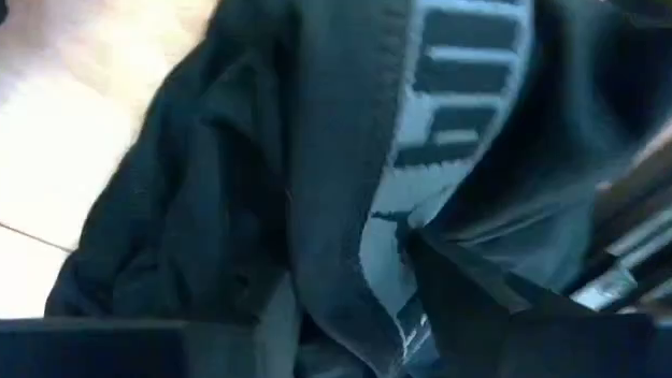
estimated depth of the spot at pixel [272, 53] = 3.4 in
camera range to the spot at pixel [113, 76] = 3.2 in
depth reading for the grey waistband at [385, 248] = 3.6 in
the spot at pixel [292, 314] depth value = 3.2 in
the spot at pixel [348, 67] observed depth = 2.9 in
camera-to-spot at pixel [431, 144] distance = 3.3 in
the spot at pixel [323, 230] range from camera = 3.3 in
